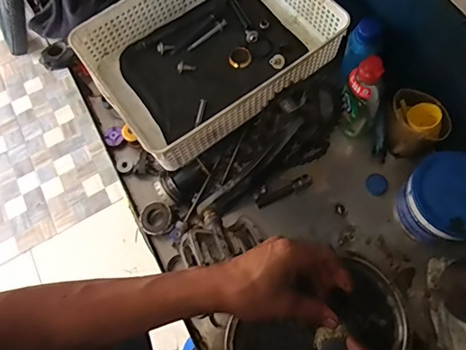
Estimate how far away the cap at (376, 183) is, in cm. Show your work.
Edge pixels: (364, 184), (388, 184)
True size ≈ 3.4 cm
Size in the image = 388 - 364 = 24 px
Focal length ≈ 410 px
Distance from the camera = focal length · true size / size in the image = 410 · 3.4 / 24 = 58.1 cm
